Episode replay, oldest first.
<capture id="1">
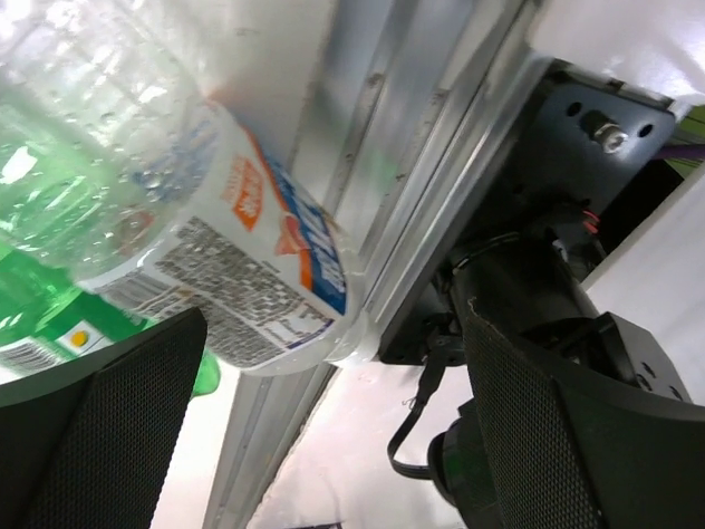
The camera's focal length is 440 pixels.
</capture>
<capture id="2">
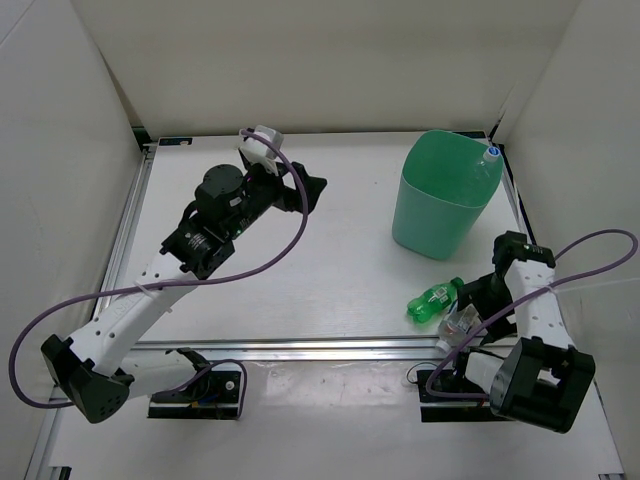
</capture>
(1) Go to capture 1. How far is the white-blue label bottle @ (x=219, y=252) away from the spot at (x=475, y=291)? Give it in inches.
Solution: 5.0 inches
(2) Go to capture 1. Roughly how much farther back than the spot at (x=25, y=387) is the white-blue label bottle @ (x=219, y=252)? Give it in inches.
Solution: 1.7 inches
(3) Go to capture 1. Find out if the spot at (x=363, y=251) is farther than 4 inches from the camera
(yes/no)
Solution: Yes
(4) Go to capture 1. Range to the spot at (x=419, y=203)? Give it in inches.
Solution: 9.0 inches
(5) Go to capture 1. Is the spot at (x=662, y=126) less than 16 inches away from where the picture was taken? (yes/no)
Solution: Yes
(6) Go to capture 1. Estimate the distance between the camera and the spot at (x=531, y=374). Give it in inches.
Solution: 3.7 inches
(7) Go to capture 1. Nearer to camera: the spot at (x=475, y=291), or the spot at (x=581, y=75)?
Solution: The spot at (x=581, y=75)
